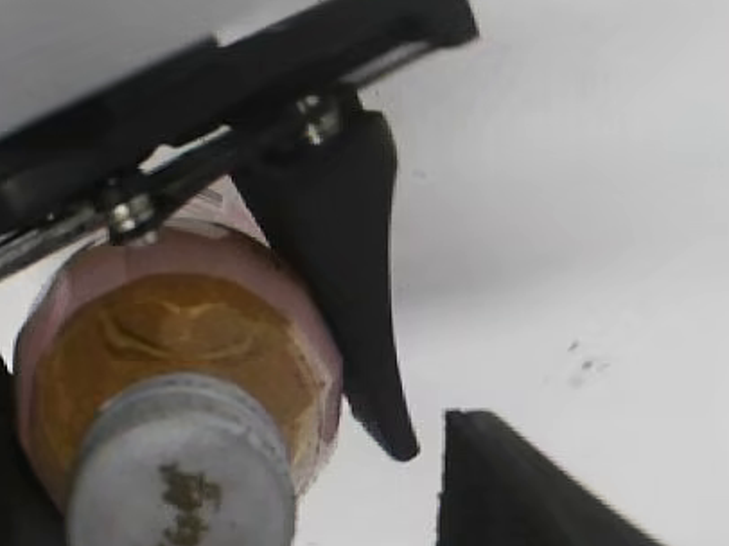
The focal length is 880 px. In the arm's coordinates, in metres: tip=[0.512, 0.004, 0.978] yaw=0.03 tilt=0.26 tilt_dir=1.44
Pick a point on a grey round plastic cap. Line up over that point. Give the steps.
Grey round plastic cap: pixel (178, 523)
Going straight down, the gripper lands at: (232, 484)
Gap right in the picture ≈ -0.008 m
Gap up in the picture ≈ 0.002 m
Picture right, in the arm's axes = (cos(yaw), sin(yaw)) = (cos(0.03), sin(0.03)) = (1.000, 0.030)
Picture up, in the arm's axes = (-sin(yaw), cos(yaw)) = (-0.030, 1.000)
Move = gap right × picture right + gap up × picture up = -0.008 × (1.000, 0.030) + 0.002 × (-0.030, 1.000) = (-0.008, 0.002) m
Target = tip + move = (0.512, 0.004) + (-0.008, 0.002) = (0.504, 0.006) m
Length of the move = √((-0.008)² + 0.002²) = 0.008 m
Lined up to begin with (within 0.02 m)? 0.008 < 0.02, so yes
